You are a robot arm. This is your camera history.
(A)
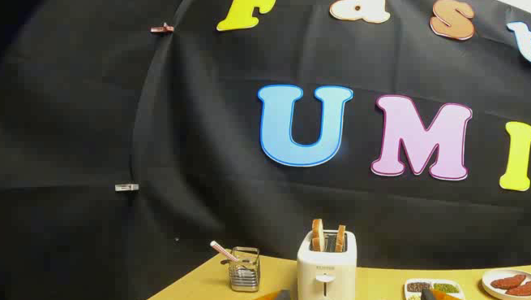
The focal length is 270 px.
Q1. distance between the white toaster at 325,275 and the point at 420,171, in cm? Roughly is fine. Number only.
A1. 55

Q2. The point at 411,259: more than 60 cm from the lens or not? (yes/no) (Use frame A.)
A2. Yes

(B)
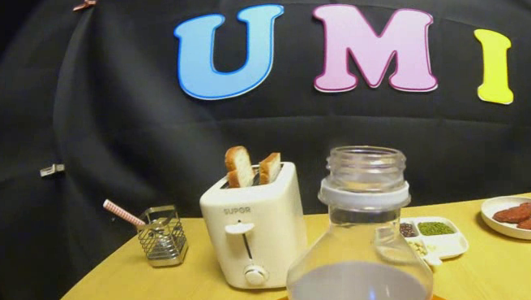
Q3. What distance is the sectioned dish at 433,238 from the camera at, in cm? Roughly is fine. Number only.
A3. 37

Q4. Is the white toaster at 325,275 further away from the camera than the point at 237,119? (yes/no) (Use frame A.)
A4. No

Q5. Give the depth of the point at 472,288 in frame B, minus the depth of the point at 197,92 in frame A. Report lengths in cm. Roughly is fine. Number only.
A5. -77

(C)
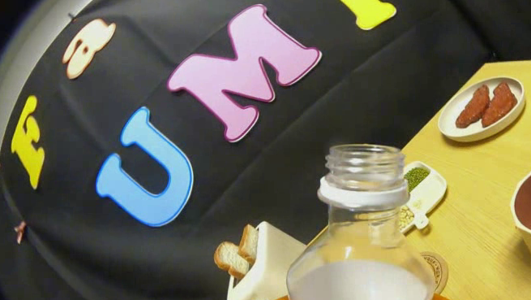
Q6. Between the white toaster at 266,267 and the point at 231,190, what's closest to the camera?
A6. white toaster at 266,267

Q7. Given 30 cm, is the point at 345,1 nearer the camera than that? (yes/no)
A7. No

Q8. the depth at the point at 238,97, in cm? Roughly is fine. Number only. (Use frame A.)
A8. 95

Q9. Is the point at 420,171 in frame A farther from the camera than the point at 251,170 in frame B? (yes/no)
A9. Yes

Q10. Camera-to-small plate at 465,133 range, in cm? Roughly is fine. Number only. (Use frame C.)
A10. 43

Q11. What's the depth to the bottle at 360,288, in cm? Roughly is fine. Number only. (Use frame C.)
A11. 8

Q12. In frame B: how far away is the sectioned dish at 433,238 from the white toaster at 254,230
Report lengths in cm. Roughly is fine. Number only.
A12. 32

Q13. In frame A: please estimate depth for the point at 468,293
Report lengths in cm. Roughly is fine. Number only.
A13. 44

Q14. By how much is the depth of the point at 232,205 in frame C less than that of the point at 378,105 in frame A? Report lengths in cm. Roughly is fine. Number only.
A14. 11

